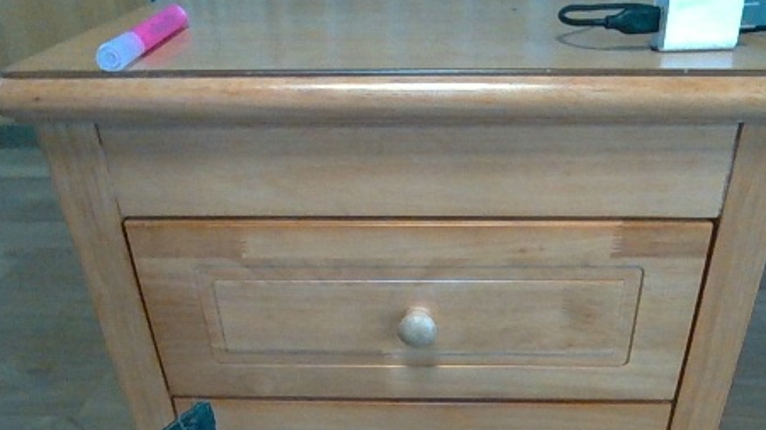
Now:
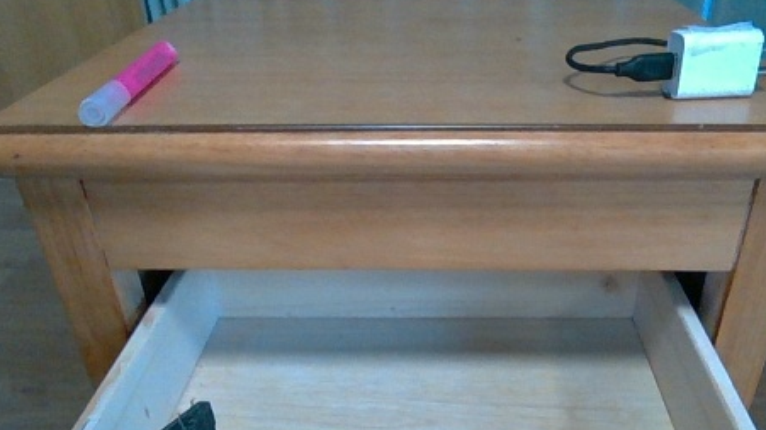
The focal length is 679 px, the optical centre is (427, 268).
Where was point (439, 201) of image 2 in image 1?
[437, 145]
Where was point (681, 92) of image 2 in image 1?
[668, 44]
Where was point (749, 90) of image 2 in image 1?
[733, 44]
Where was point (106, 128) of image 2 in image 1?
[121, 73]
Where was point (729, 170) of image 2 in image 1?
[712, 113]
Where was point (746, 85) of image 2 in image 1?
[730, 39]
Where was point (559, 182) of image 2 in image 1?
[552, 127]
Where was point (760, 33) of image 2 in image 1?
out of view
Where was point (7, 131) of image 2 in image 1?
[28, 76]
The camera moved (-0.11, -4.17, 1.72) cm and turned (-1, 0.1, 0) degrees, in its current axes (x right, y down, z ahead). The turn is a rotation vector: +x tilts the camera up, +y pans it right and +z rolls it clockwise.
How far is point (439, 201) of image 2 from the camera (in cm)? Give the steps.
Match in image 1: (437, 145)
Lens distortion: small
Without the rotation = (437, 145) rotated by (1, -0.1, 0) degrees = (436, 133)
Shift in y = 133 - 201 = -68 px
Pixels from centre = 133 - 268 = -135 px
Depth = (focal length · move down - pixels from centre · move ahead) / shift = (679 · (-4.17) - (-135) · 1.72) / (-68) = (-2831.43 - (-232.2)) / (-68) = -2599.23 / (-68) = 38.2 cm
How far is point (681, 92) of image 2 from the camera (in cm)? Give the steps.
Match in image 1: (668, 44)
Lens distortion: small
Without the rotation = (668, 44) rotated by (1, -0.1, 0) degrees = (668, 31)
Shift in y = 31 - 92 = -61 px
Pixels from centre = 31 - 268 = -237 px
Depth = (focal length · move down - pixels from centre · move ahead) / shift = (679 · (-4.17) - (-237) · 1.72) / (-61) = (-2831.43 - (-407.64)) / (-61) = -2423.79 / (-61) = 39.7 cm
